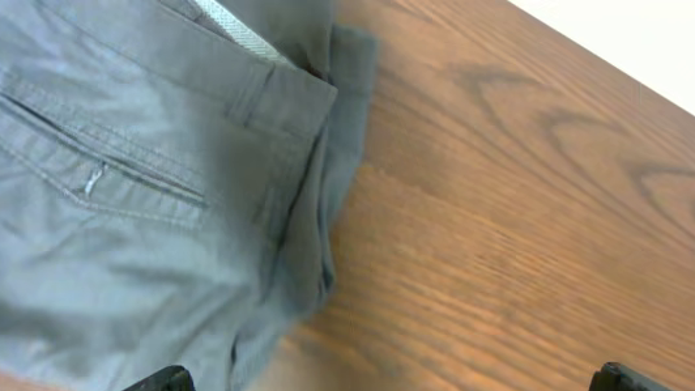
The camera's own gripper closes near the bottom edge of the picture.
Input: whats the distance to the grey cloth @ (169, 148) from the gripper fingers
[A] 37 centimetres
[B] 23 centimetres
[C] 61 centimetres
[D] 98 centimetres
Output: [B]
